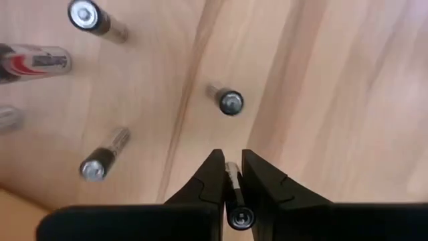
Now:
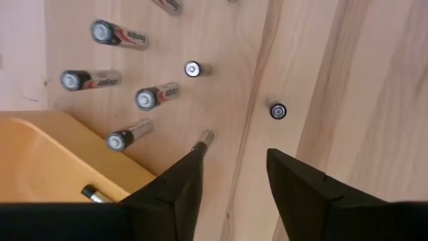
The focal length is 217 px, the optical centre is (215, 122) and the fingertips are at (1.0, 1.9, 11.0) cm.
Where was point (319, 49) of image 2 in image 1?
[278, 25]
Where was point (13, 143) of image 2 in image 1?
out of view
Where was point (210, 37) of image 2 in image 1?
out of view
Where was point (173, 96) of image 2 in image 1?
[56, 69]
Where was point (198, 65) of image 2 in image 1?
[96, 10]
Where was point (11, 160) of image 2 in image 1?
out of view
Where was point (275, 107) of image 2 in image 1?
[226, 97]
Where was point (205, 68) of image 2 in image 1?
[115, 26]
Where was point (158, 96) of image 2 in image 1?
[7, 61]
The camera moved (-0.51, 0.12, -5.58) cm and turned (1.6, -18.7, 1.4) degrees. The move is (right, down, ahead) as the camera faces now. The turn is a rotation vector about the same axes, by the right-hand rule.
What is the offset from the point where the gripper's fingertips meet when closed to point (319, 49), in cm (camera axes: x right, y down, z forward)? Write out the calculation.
Match in image 1: (278, 25)
Lens distortion: small
Without the rotation = (278, 25) rotated by (-1.6, 18.7, -1.4) degrees = (362, 14)
Disparity in x = 362 − 319 = 43 px
Pixels from centre = 362 − 215 = 147 px
Depth = (focal length × move right − pixels from centre × move ahead) / disparity = (217 × (-0.51) − 147 × (-5.58)) / 43 = (-110.67 − (-820.26)) / 43 = 709.59 / 43 = 16.5 cm
Right of the camera = (x − centre x) × depth / focal length = (319 − 215) × 16.5 / 217 = 7.9 cm
Down from the camera = (y − centre y) × depth / focal length = (49 − 122) × 16.5 / 217 = -5.6 cm
From the fingertips = (right, down, depth) − fingertips = (7.9, -5.6, 16.5) − (1.0, 1.9, 11.0) = (6.9, -7.5, 5.5) cm
Between the fingers? no
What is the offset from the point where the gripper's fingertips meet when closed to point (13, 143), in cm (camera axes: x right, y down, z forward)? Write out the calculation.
Match in image 1: out of view, so can't triangulate
Estimated depth ≈ 20.0 cm
Right of the camera ≈ -18.9 cm
Down from the camera ≈ 2.0 cm
From the fingertips = (right, down, depth) − fingertips = (-18.9, 2.0, 20.0) − (1.0, 1.9, 11.0) = (-19.9, 0.1, 9.0) cm
Between the fingers? no
